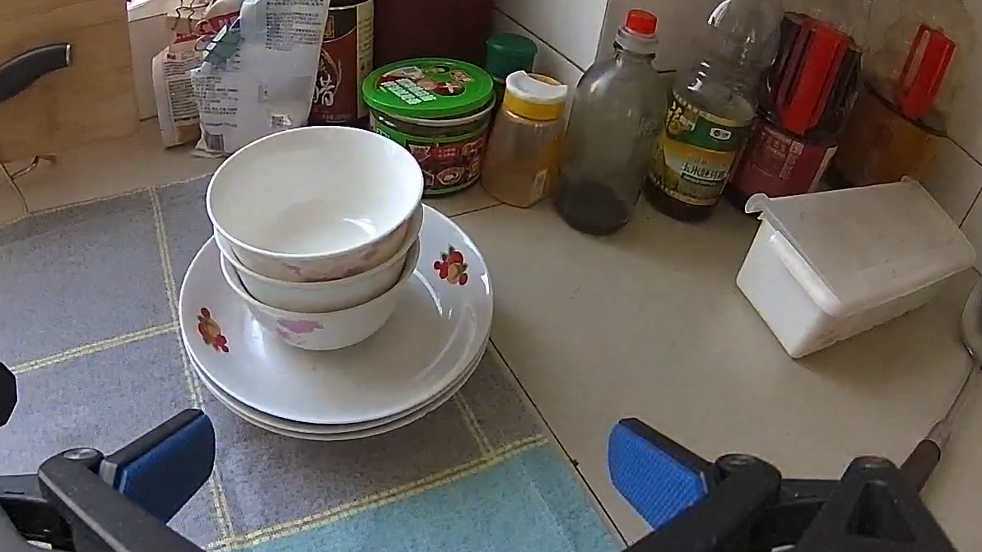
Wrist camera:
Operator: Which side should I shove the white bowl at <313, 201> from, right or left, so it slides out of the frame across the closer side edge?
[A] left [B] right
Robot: [B] right
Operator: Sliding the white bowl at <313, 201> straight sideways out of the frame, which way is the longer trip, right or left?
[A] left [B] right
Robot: [B] right
